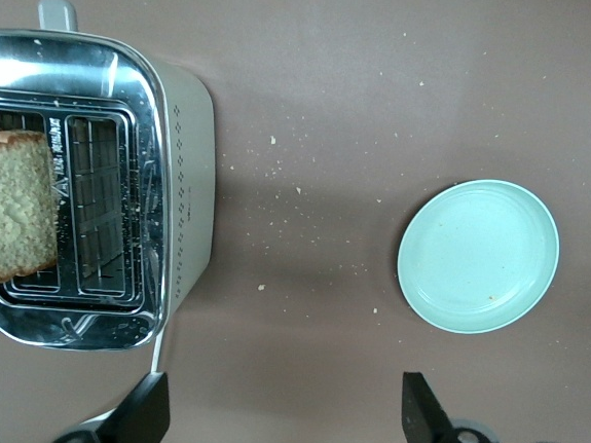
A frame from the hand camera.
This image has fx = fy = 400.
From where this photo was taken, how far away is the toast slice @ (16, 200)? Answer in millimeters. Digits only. 294
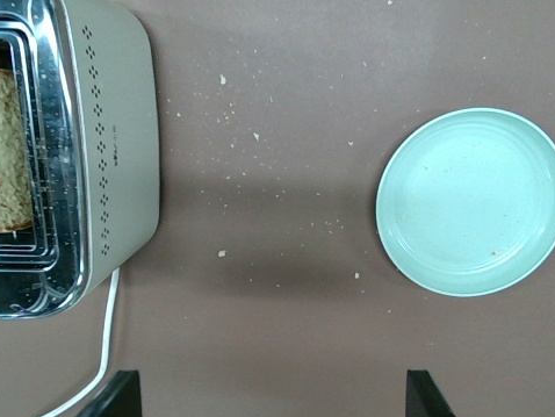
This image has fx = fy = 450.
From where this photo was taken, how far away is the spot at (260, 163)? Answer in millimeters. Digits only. 479
